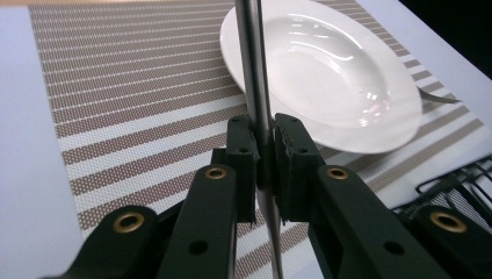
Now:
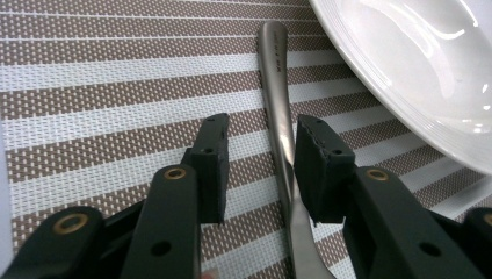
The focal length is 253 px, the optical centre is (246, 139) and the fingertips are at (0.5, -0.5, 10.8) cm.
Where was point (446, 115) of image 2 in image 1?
[345, 120]
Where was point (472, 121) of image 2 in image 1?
[363, 119]
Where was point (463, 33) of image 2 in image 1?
[352, 58]
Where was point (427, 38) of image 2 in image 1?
[331, 65]
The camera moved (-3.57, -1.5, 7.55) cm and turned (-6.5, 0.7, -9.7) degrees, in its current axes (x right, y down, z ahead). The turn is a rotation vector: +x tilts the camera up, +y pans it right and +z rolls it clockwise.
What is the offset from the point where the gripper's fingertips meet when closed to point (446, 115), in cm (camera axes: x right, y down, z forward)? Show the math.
Same point in image 1: (345, 120)
Lens distortion: small
With the camera's turn undone = (345, 120) rotated by (6.5, -0.7, 9.7) degrees = (347, 108)
Disparity in x = 347 − 446 = -99 px
Pixels from centre = 347 − 246 = 101 px
Depth = (focal length × move right − pixels from centre × move ahead) / disparity = (253 × (-3.57) − 101 × 7.55) / (-99) = (-903.21 − 762.55) / (-99) = -1665.76 / (-99) = 16.8 cm
Right of the camera = (x − centre x) × depth / focal length = (446 − 246) × 16.8 / 253 = 13.3 cm
Down from the camera = (y − centre y) × depth / focal length = (115 − 139) × 16.8 / 253 = -1.6 cm
From the fingertips = (right, down, depth) − fingertips = (13.3, -1.6, 16.8) − (0.5, -0.5, 10.8) = (12.8, -1.1, 6.0) cm
Between the fingers? no
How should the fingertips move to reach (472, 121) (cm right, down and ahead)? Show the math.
Same point in image 1: (363, 119)
Lens distortion: small
With the camera's turn undone = (363, 119) rotated by (6.5, -0.7, 9.7) degrees = (365, 110)
Disparity in x = 365 − 472 = -107 px
Pixels from centre = 365 − 246 = 119 px
Depth = (focal length × move right − pixels from centre × move ahead) / disparity = (253 × (-3.57) − 119 × 7.55) / (-107) = (-903.21 − 898.45) / (-107) = -1801.66 / (-107) = 16.8 cm
Right of the camera ≈ 15.2 cm
Down from the camera ≈ -1.2 cm
From the fingertips = (right, down, depth) − fingertips = (15.2, -1.2, 16.8) − (0.5, -0.5, 10.8) = (14.7, -0.7, 6.0) cm
Between the fingers? no
